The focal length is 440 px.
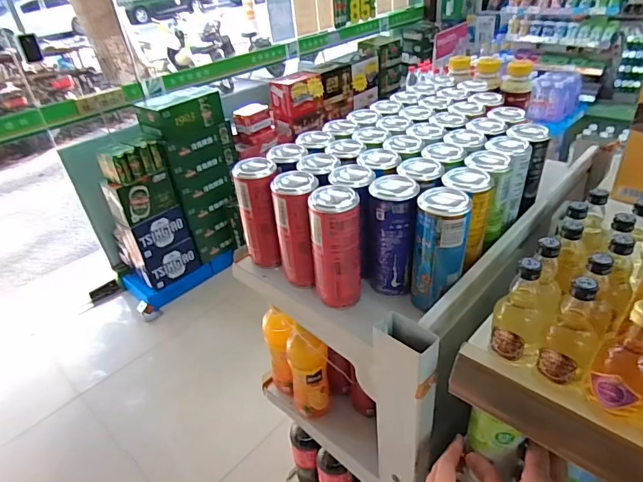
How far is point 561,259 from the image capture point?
1.338 feet

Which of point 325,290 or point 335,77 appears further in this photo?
point 335,77

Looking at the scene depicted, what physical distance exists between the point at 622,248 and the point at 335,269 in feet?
0.921

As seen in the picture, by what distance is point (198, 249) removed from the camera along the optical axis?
2426 mm

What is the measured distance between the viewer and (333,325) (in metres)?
0.522

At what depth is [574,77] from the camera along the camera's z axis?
1.822m

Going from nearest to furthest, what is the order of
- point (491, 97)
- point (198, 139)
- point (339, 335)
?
1. point (339, 335)
2. point (491, 97)
3. point (198, 139)

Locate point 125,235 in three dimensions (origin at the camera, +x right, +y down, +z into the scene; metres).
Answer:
(-1.005, -0.030, 2.250)

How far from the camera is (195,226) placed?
2390 millimetres

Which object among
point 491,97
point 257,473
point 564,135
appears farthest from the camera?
point 564,135

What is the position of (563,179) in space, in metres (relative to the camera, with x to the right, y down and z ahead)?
(0.376, -0.095, 0.676)

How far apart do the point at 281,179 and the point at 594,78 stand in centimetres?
211.1

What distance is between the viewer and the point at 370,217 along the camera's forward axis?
0.513 m

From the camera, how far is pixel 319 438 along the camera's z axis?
75.9 cm

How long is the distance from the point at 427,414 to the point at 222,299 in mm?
1567

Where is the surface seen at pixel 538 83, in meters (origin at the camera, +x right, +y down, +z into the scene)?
(0.902, -0.658, 1.823)

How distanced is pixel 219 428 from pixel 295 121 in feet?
5.960

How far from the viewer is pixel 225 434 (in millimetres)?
1716

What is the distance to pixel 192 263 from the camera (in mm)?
2418

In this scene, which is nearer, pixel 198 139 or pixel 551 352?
pixel 551 352

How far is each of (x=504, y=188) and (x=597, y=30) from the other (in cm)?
195.8

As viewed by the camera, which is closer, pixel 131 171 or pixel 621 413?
pixel 621 413

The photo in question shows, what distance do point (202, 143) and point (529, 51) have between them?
1.722m
